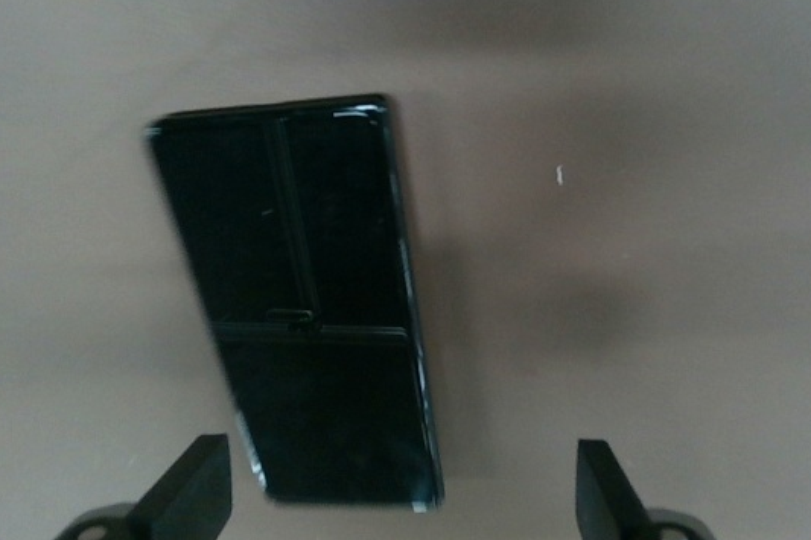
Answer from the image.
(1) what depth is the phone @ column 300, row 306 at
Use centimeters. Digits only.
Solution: 19.2
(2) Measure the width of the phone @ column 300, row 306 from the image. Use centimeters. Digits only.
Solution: 7.2
